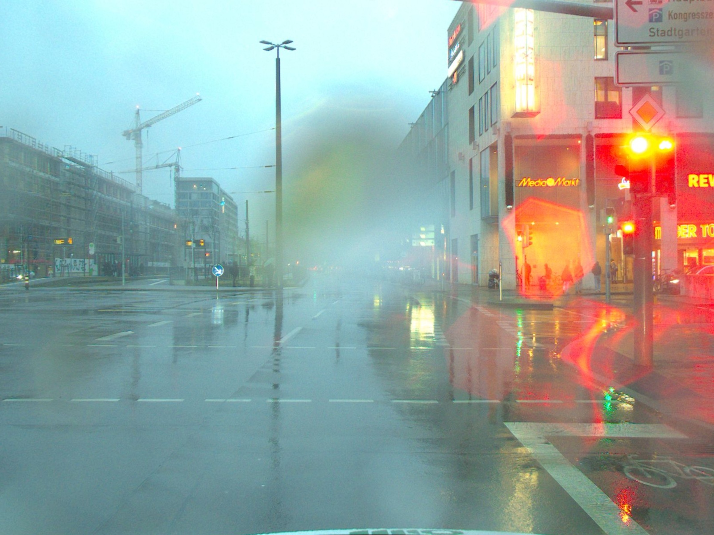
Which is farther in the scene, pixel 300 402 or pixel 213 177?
pixel 213 177

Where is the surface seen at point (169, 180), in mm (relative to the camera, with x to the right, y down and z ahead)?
(-9967, -4407, 38529)

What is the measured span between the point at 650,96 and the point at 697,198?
138 ft

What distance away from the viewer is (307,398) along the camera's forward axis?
8145 millimetres

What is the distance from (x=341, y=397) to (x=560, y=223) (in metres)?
45.7

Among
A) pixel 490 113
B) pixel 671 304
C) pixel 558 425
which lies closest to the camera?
pixel 558 425

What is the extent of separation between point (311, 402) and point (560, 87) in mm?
6184

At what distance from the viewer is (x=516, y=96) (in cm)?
1101

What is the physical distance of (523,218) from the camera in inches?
1917

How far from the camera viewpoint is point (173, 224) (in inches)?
1525

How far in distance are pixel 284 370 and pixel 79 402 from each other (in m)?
2.98

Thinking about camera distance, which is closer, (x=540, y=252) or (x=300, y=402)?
(x=300, y=402)

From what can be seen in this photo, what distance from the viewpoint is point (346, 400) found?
8.00 m

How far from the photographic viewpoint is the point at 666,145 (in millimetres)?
44950

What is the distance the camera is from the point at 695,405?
771 cm

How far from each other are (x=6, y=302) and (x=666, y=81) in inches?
1540

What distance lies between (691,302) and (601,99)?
1557cm

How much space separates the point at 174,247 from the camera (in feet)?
127

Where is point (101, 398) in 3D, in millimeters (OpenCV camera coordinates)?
(-2784, 1363, 7908)

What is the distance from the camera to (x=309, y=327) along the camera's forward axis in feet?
54.3

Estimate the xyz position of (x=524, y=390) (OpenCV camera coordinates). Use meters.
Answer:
(2.02, 1.42, 8.68)

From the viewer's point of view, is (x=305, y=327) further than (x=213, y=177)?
No

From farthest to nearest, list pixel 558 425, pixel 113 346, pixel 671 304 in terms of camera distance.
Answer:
pixel 671 304, pixel 113 346, pixel 558 425
